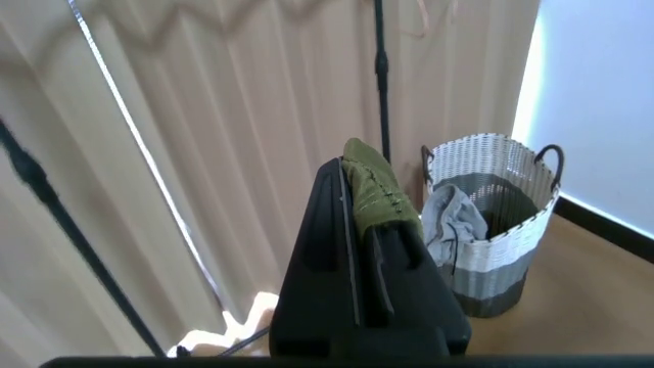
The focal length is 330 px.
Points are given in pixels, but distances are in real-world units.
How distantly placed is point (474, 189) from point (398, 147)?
33.7 centimetres

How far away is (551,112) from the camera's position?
1.283 m

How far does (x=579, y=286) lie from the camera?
3.674 feet

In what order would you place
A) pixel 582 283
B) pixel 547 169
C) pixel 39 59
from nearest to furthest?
pixel 39 59, pixel 547 169, pixel 582 283

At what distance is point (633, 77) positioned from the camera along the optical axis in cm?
101.8

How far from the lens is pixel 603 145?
1.161 meters

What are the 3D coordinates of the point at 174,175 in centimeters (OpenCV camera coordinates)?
(-39.1, -2.5, 86.0)

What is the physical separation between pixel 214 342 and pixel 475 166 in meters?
1.128

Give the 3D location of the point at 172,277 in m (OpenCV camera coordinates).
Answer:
(-0.465, 0.284, 1.006)

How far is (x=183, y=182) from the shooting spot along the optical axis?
0.884 meters

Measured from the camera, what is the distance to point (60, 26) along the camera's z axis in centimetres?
62.4

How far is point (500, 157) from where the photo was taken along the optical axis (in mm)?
1146

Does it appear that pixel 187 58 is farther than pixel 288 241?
No

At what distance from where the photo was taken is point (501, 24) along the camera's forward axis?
3.720ft

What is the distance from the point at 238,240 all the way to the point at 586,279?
3.967ft

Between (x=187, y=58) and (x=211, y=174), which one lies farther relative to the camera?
(x=211, y=174)

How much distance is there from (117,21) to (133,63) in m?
0.082

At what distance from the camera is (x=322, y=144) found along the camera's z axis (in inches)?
41.49

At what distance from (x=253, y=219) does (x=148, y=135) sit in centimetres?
40.0

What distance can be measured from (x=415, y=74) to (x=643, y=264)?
1.058 m

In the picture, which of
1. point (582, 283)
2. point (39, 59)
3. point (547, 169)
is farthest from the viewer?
point (582, 283)

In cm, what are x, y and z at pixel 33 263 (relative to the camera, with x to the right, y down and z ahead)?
(-71.9, 19.4, 80.8)

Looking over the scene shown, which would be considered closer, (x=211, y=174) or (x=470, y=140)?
(x=211, y=174)
